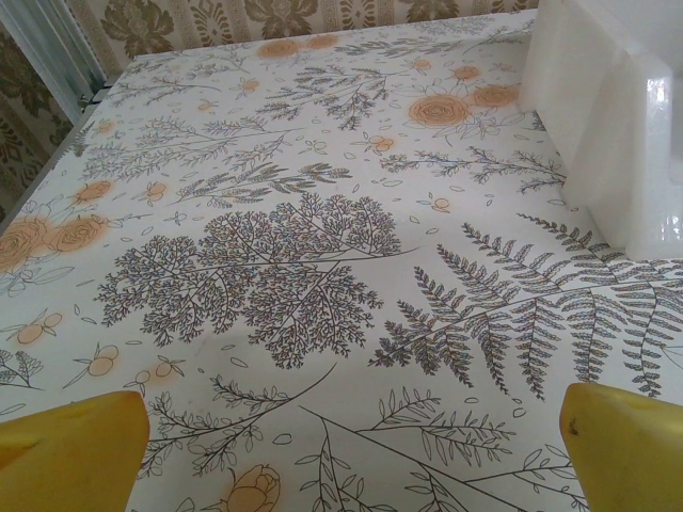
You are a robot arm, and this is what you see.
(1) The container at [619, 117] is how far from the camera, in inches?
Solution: Roughly 6.2 in
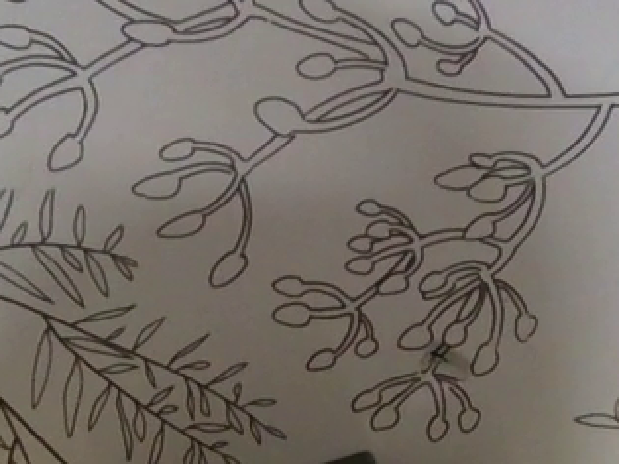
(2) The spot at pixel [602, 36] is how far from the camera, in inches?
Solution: Roughly 3.7 in
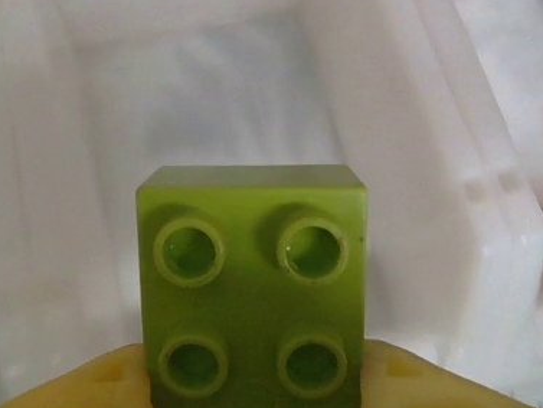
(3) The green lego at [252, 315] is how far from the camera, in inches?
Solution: Roughly 3.1 in
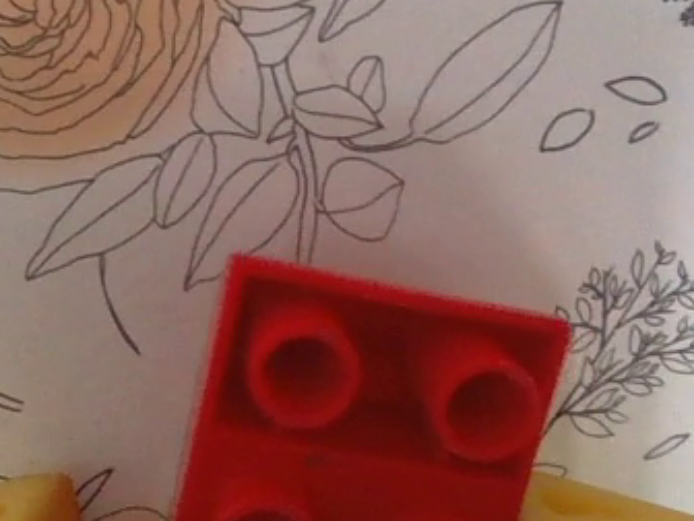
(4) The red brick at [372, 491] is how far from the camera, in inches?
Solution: Roughly 2.9 in
